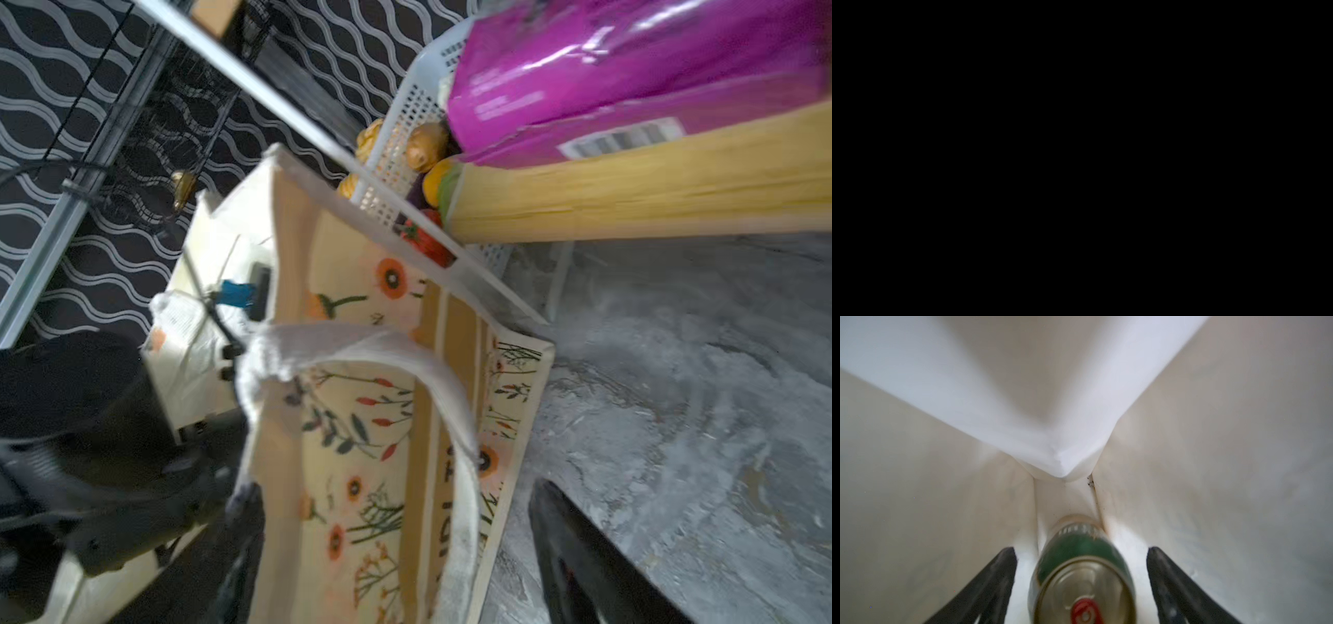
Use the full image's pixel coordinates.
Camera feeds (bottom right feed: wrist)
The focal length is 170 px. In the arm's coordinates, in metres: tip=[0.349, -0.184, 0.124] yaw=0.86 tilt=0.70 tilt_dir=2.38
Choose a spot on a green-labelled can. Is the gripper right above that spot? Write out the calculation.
Green-labelled can: pixel (1081, 580)
Where the gripper would land: (1080, 557)
Error right in the picture: about 0.001 m
Error up in the picture: about -0.010 m
Picture right, in the arm's axes = (cos(yaw), sin(yaw)) = (cos(0.86), sin(0.86)) = (0.652, 0.758)
Picture up, in the arm's axes = (-sin(yaw), cos(yaw)) = (-0.758, 0.652)
Move = error right * picture right + error up * picture up = 0.001 * (0.652, 0.758) + (-0.010) * (-0.758, 0.652) = (0.008, -0.006) m
New position = tip + move = (0.349, -0.184) + (0.008, -0.006) = (0.357, -0.190) m
Distance to move = sqrt(0.008^2 + (-0.006)^2) = 0.010 m
Lined up (within 0.02 m)? 0.010 < 0.02, so yes
